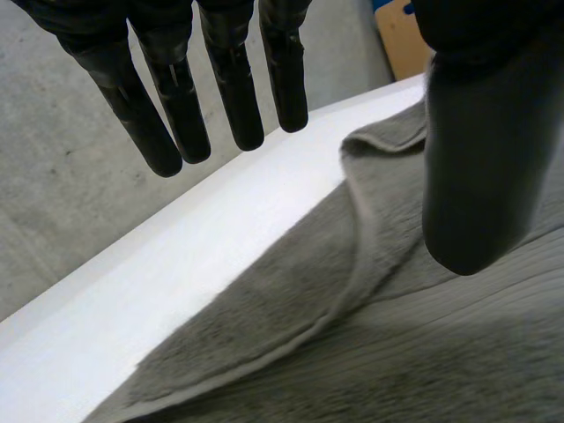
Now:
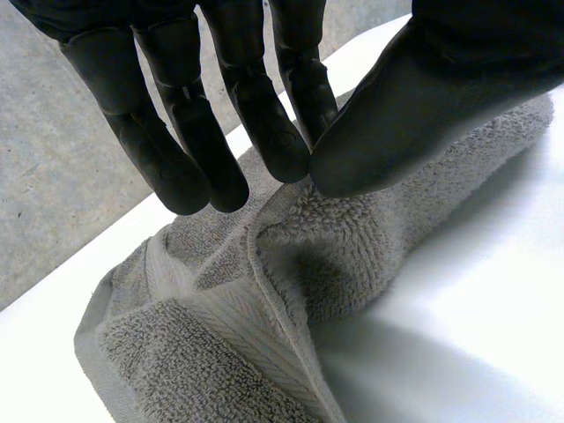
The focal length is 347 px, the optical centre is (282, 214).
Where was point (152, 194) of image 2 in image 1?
[36, 298]
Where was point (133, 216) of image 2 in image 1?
[1, 330]
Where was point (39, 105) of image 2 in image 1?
out of view
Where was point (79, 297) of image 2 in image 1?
out of view
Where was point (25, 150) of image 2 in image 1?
out of view
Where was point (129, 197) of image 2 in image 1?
[4, 304]
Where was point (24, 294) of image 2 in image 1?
out of view
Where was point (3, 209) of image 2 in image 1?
out of view
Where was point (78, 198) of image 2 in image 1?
out of view
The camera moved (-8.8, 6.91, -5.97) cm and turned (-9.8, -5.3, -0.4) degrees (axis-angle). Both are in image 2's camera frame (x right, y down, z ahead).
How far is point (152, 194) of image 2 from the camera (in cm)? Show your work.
Match in image 1: (36, 298)
Lens distortion: small
Corrected for the turn = (36, 298) rotated by (9.8, 5.3, 0.4) degrees = (86, 233)
Parallax in x = 86 - 152 = -66 px
Pixels from centre = 86 - 282 = -196 px
Depth = (focal length · move right - pixels from centre · move ahead) / parallax = (347 · (-8.8) - (-196) · (-5.97)) / (-66) = (-3053.6 - 1170.12) / (-66) = -4223.72 / (-66) = 64.0 cm
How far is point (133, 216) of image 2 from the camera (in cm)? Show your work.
Match in image 1: (1, 330)
Lens distortion: small
Corrected for the turn = (1, 330) rotated by (9.8, 5.3, 0.4) degrees = (59, 260)
Parallax in x = 59 - 133 = -74 px
Pixels from centre = 59 - 282 = -223 px
Depth = (focal length · move right - pixels from centre · move ahead) / parallax = (347 · (-8.8) - (-223) · (-5.97)) / (-74) = (-3053.6 - 1331.31) / (-74) = -4384.91 / (-74) = 59.3 cm
